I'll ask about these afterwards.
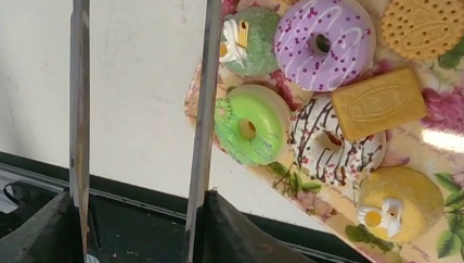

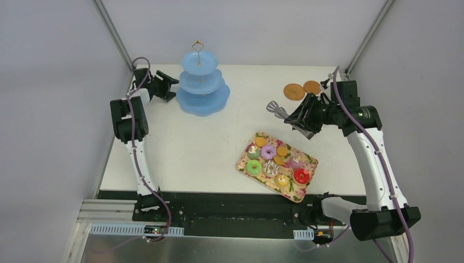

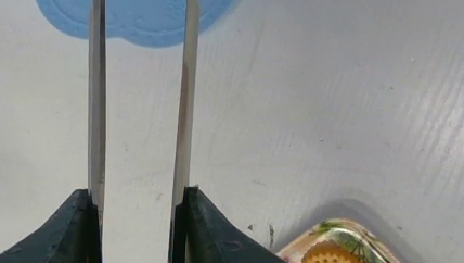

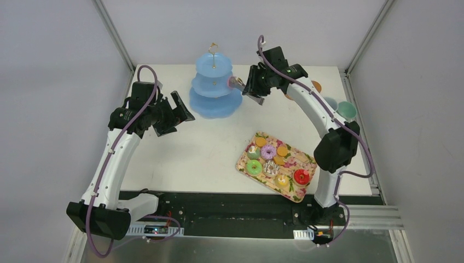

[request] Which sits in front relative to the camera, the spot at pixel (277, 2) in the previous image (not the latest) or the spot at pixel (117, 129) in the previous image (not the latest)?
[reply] the spot at pixel (277, 2) in the previous image (not the latest)
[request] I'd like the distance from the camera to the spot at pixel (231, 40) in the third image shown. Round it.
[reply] 34 centimetres
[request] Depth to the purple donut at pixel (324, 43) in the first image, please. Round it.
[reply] 36 centimetres
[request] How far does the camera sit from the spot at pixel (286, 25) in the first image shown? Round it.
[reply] 34 centimetres
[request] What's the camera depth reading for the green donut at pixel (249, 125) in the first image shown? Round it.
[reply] 41 centimetres
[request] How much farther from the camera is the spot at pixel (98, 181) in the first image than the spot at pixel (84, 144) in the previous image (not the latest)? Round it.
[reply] 20 centimetres
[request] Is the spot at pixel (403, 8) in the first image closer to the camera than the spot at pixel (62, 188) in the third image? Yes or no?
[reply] yes
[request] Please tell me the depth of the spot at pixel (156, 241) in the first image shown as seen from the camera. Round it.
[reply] 56 centimetres
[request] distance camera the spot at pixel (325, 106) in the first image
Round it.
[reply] 35 centimetres
